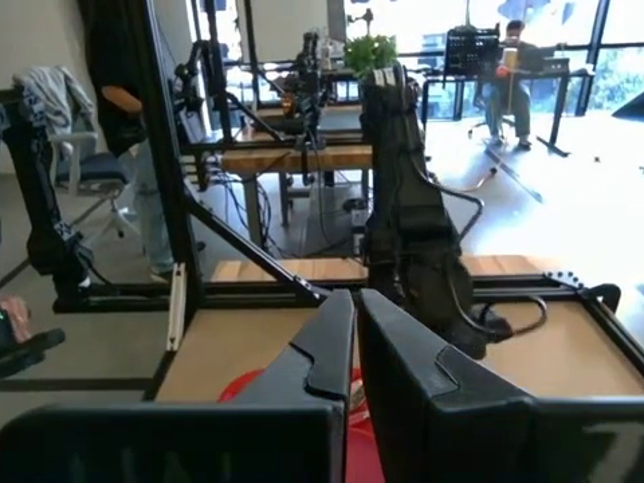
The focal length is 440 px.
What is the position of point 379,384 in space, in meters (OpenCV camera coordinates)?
(0.011, 0.028, 0.086)

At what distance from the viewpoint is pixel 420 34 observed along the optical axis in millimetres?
4814

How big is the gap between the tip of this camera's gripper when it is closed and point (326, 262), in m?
0.90

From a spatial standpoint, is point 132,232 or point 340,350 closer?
point 340,350

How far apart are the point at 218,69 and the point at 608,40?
4744mm

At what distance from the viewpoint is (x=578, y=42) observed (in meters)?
4.84

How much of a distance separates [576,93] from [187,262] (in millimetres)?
5677

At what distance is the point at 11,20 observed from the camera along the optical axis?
3.58 m

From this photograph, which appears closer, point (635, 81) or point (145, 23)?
point (145, 23)

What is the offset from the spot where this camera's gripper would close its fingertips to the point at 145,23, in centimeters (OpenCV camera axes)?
(-27.5, -34.5, 54.2)

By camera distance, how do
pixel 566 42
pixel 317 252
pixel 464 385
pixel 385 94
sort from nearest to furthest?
pixel 464 385 < pixel 385 94 < pixel 317 252 < pixel 566 42

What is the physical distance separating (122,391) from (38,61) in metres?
3.20

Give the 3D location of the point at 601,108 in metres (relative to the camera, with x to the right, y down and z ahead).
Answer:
(3.288, -1.568, 5.120)

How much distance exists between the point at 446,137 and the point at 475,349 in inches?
210.37

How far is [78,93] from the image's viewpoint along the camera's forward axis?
3324 mm

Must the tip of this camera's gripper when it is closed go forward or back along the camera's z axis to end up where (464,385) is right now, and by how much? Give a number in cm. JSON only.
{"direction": "back", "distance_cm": 4.6}

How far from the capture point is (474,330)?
505mm

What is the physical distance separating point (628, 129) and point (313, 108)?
4.96 m

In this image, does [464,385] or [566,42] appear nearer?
[464,385]

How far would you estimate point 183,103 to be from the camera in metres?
2.15

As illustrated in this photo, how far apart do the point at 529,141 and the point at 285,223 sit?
3.63 metres

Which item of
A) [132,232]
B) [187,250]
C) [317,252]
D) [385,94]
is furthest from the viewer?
[132,232]

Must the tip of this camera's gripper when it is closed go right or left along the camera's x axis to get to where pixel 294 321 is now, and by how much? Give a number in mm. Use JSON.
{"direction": "left", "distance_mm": 63}

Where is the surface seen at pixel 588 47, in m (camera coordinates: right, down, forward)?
(2.973, -2.164, 4.861)

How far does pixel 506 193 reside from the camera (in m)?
3.93

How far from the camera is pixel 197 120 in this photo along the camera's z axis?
2226 mm

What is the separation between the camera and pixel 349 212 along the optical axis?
3.23m
